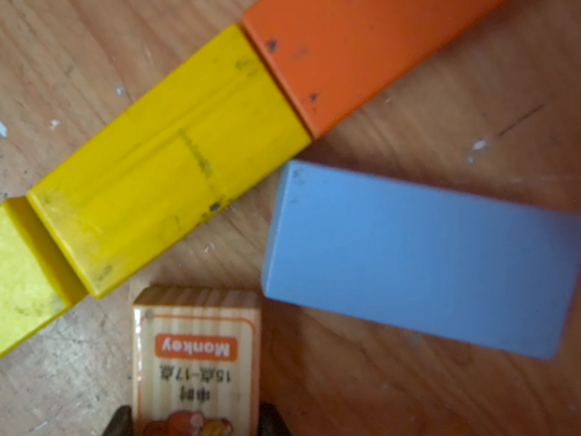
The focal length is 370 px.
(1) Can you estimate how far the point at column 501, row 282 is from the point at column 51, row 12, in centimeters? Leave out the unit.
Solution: 12
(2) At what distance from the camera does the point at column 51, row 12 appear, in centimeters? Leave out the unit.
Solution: 8
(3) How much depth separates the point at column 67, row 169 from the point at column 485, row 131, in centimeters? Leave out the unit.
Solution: 3
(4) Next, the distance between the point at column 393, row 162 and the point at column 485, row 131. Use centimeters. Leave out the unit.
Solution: 2
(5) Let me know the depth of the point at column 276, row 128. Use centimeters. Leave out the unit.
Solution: 8
